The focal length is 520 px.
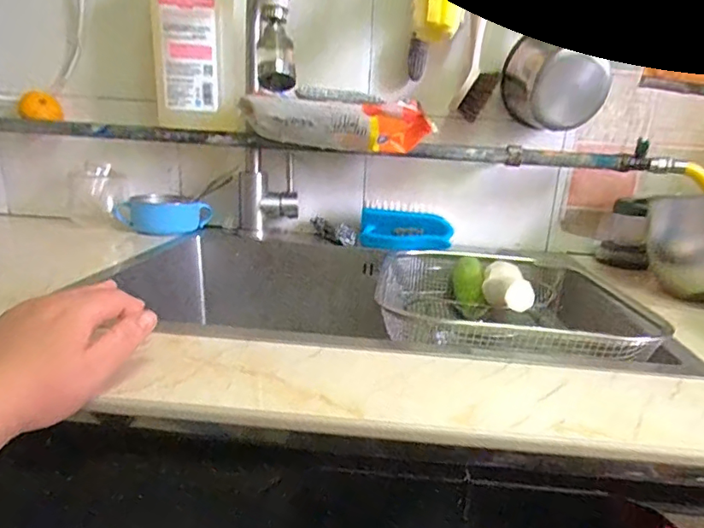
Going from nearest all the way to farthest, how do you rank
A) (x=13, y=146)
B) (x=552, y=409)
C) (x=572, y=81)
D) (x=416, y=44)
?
(x=552, y=409) → (x=572, y=81) → (x=416, y=44) → (x=13, y=146)

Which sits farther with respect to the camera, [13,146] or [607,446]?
[13,146]

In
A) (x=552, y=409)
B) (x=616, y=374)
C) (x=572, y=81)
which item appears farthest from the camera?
(x=572, y=81)

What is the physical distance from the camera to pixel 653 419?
12.97 inches

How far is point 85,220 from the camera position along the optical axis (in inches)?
32.67

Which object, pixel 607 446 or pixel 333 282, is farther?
pixel 333 282

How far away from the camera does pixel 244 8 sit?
0.803 m

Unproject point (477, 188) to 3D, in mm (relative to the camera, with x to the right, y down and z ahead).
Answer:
(205, -122, 853)

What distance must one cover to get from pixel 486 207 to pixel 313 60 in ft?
1.167

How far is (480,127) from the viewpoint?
79.3 cm

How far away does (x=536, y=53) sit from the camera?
761 mm

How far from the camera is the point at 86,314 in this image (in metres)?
0.343

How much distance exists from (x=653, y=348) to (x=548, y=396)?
0.519 ft

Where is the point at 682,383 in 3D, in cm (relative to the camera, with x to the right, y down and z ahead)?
(25.6, 9.3, 38.7)

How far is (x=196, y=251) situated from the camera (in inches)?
31.90

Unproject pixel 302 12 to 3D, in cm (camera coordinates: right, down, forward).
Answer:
(-7.2, -37.4, 81.4)

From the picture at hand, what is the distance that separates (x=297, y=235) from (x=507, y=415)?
597 mm

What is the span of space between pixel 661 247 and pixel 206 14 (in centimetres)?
69.9

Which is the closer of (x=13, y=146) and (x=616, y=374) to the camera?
(x=616, y=374)

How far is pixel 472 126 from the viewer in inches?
31.43

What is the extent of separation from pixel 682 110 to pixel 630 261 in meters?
0.266

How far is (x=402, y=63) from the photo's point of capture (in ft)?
2.758

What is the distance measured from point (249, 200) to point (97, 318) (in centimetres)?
51.0
